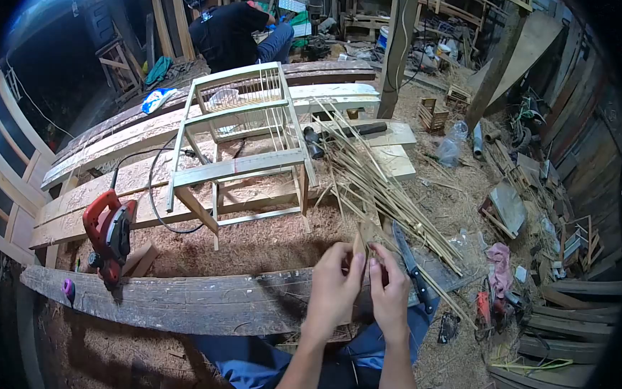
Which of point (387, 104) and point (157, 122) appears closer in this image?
point (157, 122)

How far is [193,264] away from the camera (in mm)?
785

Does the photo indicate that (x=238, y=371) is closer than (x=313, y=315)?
No

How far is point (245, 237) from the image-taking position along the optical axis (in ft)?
2.880

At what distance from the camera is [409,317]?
1.399 feet

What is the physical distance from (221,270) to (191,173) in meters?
0.641

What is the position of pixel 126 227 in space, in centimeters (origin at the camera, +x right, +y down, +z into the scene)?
(-49.5, 8.4, 43.1)

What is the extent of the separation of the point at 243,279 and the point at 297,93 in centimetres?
64.8

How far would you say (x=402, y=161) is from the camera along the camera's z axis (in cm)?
60.2

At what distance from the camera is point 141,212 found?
50.2 centimetres

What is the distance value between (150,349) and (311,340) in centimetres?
105.8

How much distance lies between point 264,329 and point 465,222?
1.279 metres

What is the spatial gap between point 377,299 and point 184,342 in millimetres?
959

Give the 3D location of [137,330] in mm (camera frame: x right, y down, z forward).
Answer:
(-873, 684, 679)

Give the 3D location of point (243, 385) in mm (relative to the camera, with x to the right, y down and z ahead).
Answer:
(-149, 433, 340)

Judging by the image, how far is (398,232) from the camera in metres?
0.465

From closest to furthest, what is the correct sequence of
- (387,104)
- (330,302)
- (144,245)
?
(330,302) < (144,245) < (387,104)

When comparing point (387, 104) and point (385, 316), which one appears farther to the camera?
point (387, 104)

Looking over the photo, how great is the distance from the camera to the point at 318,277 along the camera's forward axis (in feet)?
1.021

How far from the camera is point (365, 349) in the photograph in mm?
432

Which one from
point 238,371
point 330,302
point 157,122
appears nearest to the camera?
point 330,302

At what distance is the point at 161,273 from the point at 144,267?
0.394 feet

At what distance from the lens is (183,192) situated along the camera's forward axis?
0.318 meters
